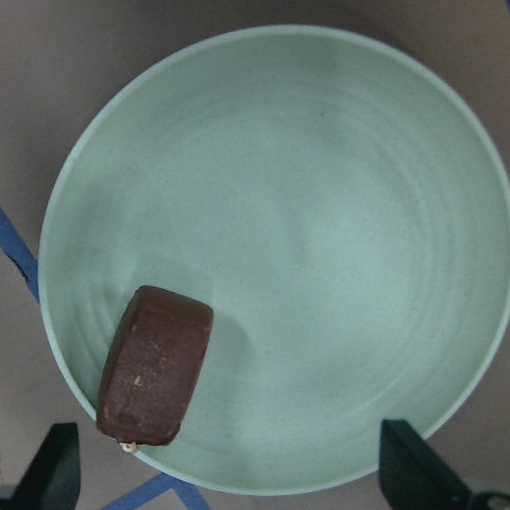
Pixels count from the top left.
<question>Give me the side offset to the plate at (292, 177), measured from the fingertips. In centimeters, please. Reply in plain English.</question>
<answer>The left/right displacement of the plate at (292, 177) relative to the tool tip is 3.3 centimeters to the right.</answer>
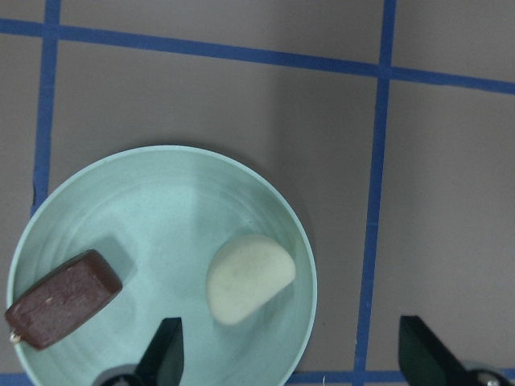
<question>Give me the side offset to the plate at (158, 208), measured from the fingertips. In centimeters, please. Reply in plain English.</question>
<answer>The left/right displacement of the plate at (158, 208) relative to the tool tip is 8.4 centimeters to the left.</answer>
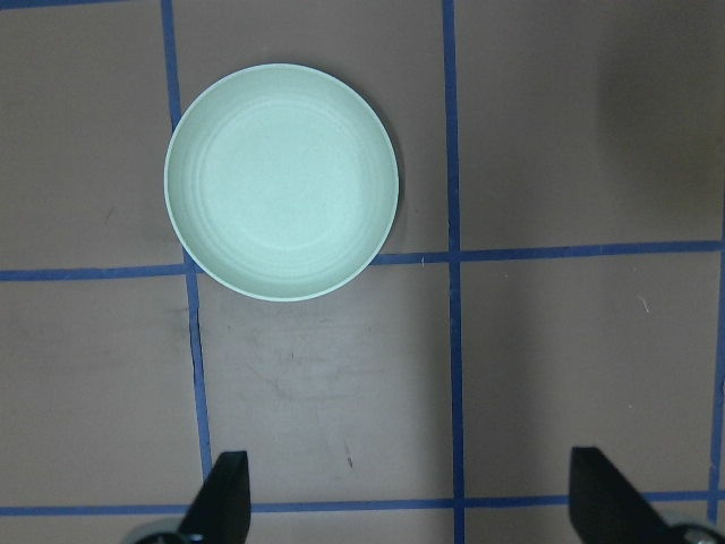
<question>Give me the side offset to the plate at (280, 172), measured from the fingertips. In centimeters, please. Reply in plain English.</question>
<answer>The left/right displacement of the plate at (280, 172) relative to the tool tip is 8.8 centimeters to the left.</answer>
